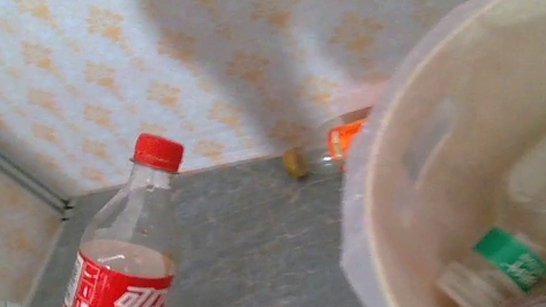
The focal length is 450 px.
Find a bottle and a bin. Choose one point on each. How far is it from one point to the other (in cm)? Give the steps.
Bottle: pixel (127, 253), depth: about 27.5 cm
Bin: pixel (492, 77), depth: about 25.4 cm
Gap in the image plane: about 23.4 cm
Depth gap = 27.5 - 25.4 = 2.1 cm
Distance = sqrt(gap in the image plane^2 + depth gap^2) = sqrt(23.4^2 + 2.1^2) = 23.5 cm
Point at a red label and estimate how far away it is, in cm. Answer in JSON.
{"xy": [110, 305], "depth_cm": 27.6}
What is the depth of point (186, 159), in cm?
77.6
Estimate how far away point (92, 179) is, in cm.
90.1
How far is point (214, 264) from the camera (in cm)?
64.1
